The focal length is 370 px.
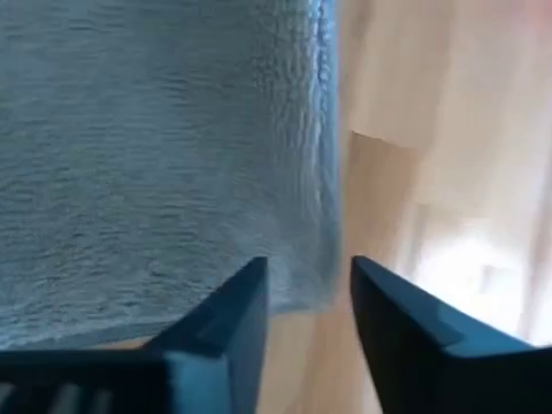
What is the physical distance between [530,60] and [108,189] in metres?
0.19

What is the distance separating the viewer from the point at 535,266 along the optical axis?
193mm

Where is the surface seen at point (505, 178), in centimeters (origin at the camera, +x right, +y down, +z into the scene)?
(10.7, -1.3, 17.6)

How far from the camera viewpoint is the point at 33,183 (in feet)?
0.33

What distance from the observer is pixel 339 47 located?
0.13 metres

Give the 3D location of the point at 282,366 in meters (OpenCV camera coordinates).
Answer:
(0.002, 0.057, 0.134)

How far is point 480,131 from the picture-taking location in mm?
166

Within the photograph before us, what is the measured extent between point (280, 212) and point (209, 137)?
1.34 inches

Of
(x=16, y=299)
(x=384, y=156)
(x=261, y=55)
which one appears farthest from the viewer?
(x=384, y=156)

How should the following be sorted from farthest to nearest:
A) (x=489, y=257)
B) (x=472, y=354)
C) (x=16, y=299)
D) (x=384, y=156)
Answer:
(x=489, y=257) > (x=384, y=156) > (x=16, y=299) > (x=472, y=354)

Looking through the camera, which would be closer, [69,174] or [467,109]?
[69,174]

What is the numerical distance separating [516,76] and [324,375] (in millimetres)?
157

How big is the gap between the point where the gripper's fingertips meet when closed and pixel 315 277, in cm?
2.9

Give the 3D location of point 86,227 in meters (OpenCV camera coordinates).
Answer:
(-0.053, 0.006, 0.105)

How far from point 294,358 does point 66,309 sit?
77 mm

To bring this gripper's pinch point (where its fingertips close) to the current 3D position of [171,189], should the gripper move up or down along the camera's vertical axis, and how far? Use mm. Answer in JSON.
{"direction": "up", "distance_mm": 25}

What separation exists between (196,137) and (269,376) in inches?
3.38

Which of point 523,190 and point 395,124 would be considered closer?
point 395,124

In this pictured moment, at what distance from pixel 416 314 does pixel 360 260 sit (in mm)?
33

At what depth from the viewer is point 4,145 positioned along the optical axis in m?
0.10

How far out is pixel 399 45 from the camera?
143 millimetres

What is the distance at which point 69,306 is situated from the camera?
0.345 ft

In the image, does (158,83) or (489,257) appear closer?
(158,83)

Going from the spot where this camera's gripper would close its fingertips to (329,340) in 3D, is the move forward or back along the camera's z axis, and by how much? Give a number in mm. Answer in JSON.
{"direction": "forward", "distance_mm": 33}

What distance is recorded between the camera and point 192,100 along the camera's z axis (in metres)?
0.11

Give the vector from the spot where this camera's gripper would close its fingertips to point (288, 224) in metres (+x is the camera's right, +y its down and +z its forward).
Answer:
(-0.006, -0.013, 0.022)

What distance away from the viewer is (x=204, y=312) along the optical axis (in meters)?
0.07
